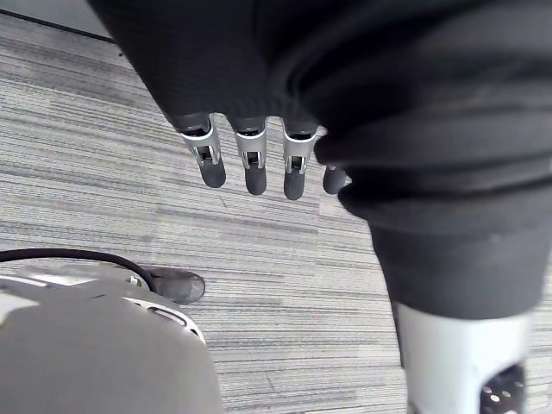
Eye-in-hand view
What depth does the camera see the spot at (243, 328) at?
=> 0.582 meters.
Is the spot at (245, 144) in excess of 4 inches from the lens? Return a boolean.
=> True
